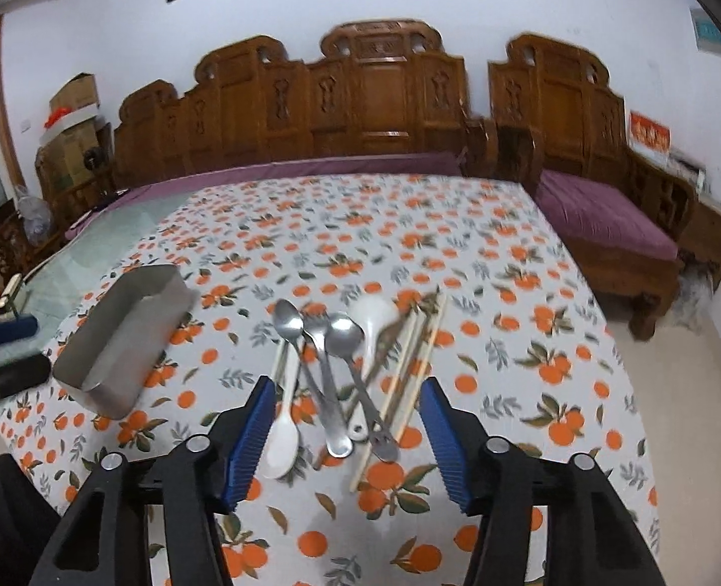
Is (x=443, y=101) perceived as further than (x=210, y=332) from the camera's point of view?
Yes

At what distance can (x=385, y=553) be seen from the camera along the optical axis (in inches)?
6.09

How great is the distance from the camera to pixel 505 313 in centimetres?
32.5

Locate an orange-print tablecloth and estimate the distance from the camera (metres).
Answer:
[450, 250], 0.430 metres

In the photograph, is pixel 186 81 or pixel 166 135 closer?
pixel 186 81

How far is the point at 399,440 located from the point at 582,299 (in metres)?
0.31

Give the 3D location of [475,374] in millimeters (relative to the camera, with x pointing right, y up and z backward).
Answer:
(108, -75, -267)

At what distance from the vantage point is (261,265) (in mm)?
431

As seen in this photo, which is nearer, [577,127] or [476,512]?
[476,512]

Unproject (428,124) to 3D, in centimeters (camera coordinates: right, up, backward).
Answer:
(29.2, 70.9, -114.8)

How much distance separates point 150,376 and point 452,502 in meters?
0.33

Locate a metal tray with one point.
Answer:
[123, 335]

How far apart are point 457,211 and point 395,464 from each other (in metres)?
0.45

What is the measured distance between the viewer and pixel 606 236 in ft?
2.20

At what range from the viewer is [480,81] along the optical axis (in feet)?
3.44

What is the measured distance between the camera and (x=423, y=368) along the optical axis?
0.902 feet

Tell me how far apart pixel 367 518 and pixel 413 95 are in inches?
54.35

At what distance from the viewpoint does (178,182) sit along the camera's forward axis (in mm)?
1328

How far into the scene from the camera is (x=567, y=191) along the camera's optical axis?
849 millimetres
